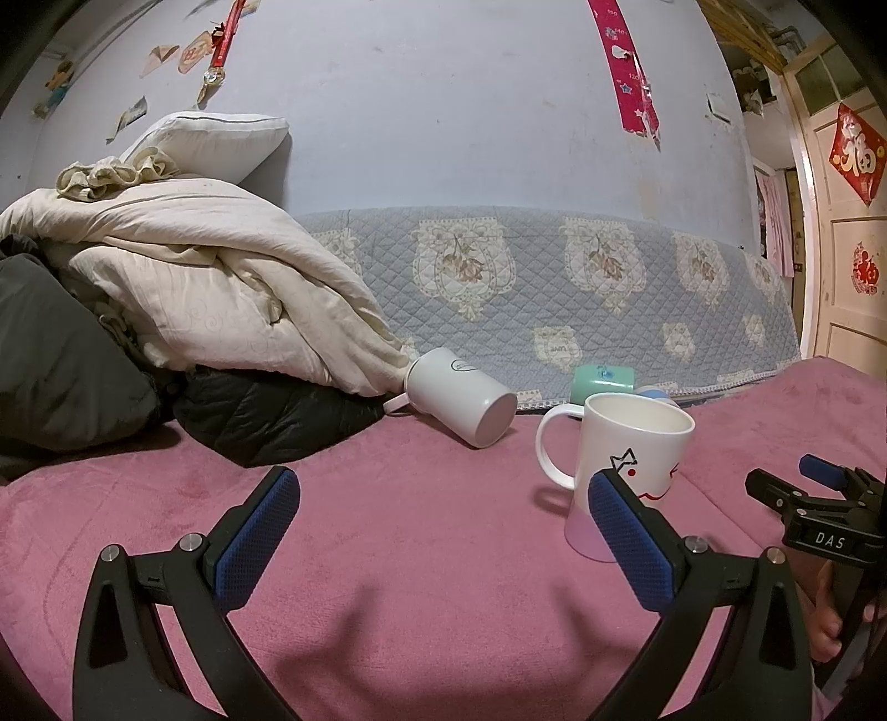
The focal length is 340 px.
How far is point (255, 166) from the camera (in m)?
0.598
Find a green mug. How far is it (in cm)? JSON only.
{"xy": [601, 383], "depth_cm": 43.2}
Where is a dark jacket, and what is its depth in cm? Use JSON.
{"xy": [260, 416], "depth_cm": 31.1}
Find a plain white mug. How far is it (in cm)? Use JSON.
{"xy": [459, 397], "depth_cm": 36.5}
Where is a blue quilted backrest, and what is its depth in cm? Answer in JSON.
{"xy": [554, 277], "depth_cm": 61.0}
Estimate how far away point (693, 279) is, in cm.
60.6
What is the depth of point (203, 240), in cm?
29.7
